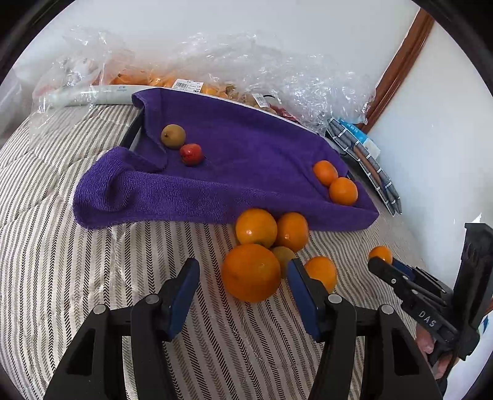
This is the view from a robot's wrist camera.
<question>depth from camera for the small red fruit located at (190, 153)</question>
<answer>17.3 cm</answer>
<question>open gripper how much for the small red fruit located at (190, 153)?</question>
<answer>2.1 cm</answer>
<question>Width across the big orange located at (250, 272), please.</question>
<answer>3.9 cm</answer>
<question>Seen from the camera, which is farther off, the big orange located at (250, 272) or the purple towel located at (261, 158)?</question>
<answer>The purple towel</answer>
